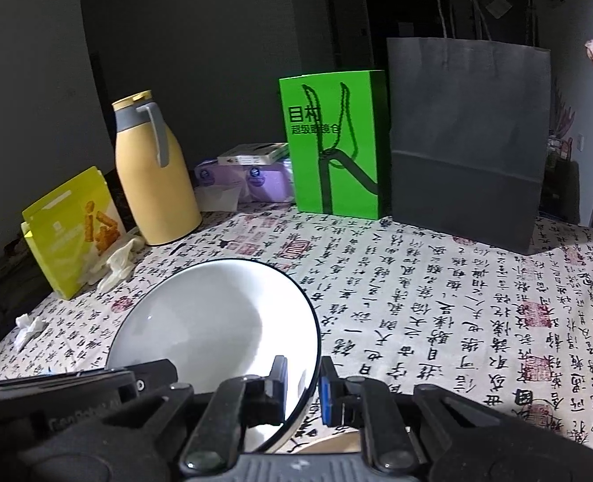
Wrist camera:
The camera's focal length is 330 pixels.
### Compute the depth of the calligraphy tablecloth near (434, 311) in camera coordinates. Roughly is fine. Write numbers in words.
thirty-eight centimetres

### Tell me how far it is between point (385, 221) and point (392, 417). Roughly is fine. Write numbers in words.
fifty-five centimetres

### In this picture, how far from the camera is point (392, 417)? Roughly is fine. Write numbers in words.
seven centimetres

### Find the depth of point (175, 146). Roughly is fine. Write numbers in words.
sixty-one centimetres

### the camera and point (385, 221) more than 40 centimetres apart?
yes

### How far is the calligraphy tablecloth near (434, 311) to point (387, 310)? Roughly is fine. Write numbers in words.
six centimetres

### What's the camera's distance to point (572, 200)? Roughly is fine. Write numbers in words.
one hundred thirty-five centimetres

